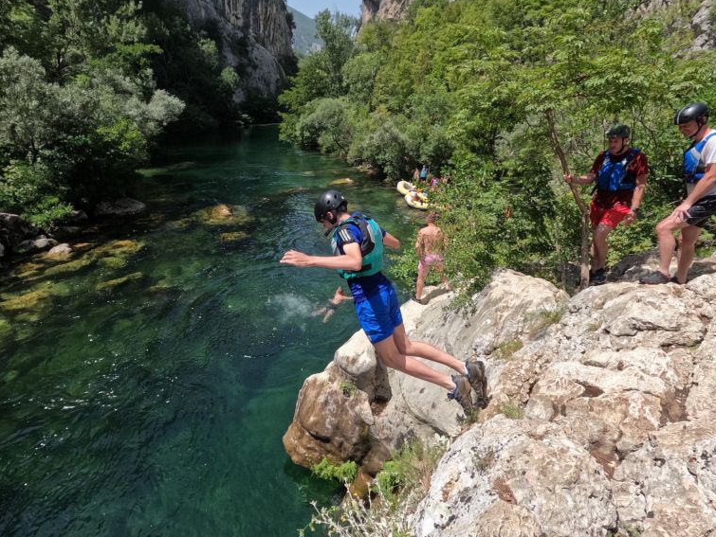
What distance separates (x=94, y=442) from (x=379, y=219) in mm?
14842

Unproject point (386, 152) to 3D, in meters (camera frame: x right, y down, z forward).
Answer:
(1.91, -7.98, 27.01)

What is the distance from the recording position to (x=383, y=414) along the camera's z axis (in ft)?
23.0

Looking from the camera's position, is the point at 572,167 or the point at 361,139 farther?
the point at 361,139

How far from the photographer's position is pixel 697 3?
63.2 ft

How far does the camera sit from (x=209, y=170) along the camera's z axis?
3223 centimetres

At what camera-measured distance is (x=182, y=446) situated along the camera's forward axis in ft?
25.1

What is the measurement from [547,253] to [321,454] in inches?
216

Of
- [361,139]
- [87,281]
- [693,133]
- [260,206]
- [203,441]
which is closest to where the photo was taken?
[693,133]

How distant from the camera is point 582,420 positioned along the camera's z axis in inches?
139

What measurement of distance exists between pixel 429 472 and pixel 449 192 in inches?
211

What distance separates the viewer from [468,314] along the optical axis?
21.0 feet

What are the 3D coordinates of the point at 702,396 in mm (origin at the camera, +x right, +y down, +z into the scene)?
(2789, 1035, 3355)

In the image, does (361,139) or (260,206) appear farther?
(361,139)

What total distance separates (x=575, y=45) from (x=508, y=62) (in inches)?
39.0

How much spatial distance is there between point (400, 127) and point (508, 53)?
23386mm

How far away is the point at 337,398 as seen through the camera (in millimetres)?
7145

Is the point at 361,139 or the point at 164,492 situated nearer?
the point at 164,492

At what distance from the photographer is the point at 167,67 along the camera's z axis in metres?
57.7

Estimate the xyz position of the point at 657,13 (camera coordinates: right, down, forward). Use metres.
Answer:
(15.34, -13.11, 20.73)

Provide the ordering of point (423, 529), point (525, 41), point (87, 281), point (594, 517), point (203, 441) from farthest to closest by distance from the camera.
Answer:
point (87, 281) → point (203, 441) → point (525, 41) → point (423, 529) → point (594, 517)

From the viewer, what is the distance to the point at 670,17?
66.3ft

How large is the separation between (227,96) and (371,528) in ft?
234
